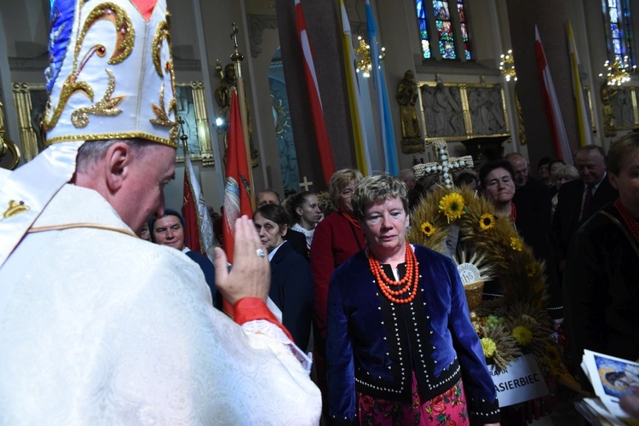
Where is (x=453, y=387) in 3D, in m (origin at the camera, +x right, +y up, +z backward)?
(0.62, -0.81, -2.66)

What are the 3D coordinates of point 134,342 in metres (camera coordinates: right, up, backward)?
(-0.35, -0.25, -1.08)

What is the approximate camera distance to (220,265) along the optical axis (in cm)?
151

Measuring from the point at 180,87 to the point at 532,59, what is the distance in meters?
6.61

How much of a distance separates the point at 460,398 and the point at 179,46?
10.6 meters

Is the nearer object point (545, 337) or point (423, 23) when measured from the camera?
point (545, 337)

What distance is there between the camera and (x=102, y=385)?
3.46ft

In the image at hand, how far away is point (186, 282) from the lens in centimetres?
117

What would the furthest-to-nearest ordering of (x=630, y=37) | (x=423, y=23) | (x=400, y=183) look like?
(x=630, y=37) > (x=423, y=23) > (x=400, y=183)

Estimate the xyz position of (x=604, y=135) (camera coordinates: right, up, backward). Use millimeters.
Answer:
(9575, 2591, -19219)

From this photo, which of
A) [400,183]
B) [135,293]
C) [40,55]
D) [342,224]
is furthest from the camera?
[40,55]

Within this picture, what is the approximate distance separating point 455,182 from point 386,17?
31.3 feet

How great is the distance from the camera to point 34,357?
1066 mm

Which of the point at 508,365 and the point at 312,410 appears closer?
the point at 312,410

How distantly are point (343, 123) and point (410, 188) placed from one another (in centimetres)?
165

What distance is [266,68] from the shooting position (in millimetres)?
13641

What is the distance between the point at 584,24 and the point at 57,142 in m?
21.1

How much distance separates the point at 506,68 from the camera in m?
17.0

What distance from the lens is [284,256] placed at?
3.79 m

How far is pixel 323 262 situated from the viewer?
401cm

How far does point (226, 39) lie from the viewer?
12.3 metres

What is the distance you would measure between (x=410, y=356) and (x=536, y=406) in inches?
47.4

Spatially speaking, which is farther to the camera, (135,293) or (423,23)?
(423,23)
